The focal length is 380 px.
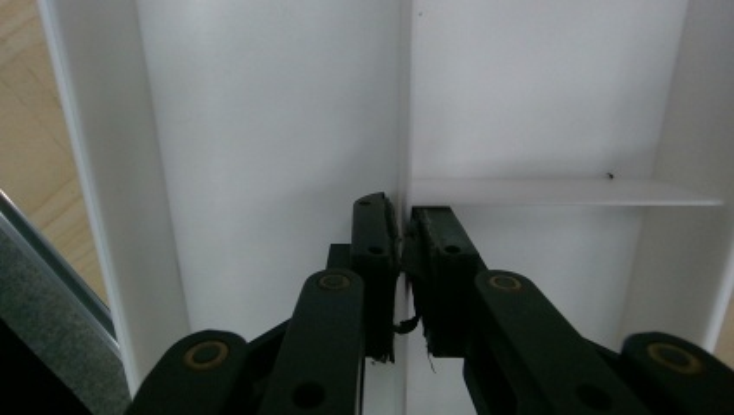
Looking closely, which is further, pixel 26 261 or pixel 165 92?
pixel 26 261

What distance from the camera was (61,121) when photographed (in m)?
0.114

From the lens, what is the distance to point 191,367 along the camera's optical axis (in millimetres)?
54

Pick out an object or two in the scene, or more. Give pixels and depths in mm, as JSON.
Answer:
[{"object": "white tray", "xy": [260, 130], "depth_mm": 112}]

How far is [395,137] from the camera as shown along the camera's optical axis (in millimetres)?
111

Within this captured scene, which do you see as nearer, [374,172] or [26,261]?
[374,172]

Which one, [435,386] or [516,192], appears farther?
[435,386]

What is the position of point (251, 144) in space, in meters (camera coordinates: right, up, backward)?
(-0.035, 0.019, -0.113)

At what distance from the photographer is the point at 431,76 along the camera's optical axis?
10.6 cm

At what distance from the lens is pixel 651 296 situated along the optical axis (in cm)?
11.2

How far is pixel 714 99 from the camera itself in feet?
0.303

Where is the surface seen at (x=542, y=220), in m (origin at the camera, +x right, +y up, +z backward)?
(0.055, -0.004, -0.117)

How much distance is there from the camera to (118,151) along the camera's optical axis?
9.6 cm

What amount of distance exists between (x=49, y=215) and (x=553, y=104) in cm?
16.2

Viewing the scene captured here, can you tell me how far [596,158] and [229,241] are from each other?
11.6 cm

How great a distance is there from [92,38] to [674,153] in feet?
0.501

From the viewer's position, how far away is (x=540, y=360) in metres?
0.054

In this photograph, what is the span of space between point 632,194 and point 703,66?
36 millimetres
